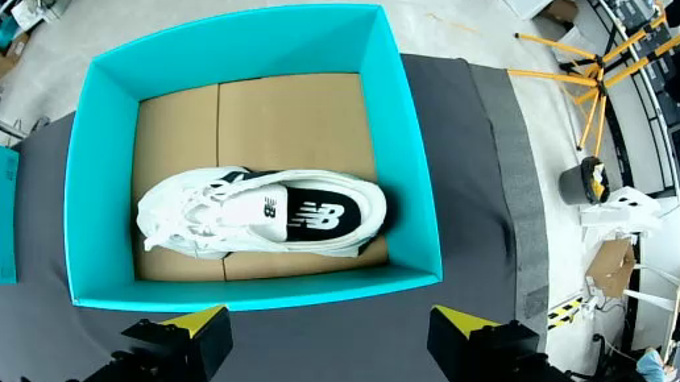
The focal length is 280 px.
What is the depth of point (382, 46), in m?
0.265
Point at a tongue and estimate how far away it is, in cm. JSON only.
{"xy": [260, 208], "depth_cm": 25.6}
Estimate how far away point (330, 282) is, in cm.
26.0
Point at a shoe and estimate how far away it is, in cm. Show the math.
Location: (203, 214)
Edges: (261, 171), (261, 250)
Span in the image = 250 - 171 = 79 px
Actual span ≈ 7.5 cm
Depth = focal length · actual span / span in the image = 280 · 7.5 / 79 = 26.6 cm
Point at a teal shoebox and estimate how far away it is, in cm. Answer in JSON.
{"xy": [330, 37], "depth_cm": 29.4}
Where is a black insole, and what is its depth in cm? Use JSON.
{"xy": [320, 215], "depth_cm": 30.2}
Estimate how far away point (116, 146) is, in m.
0.291
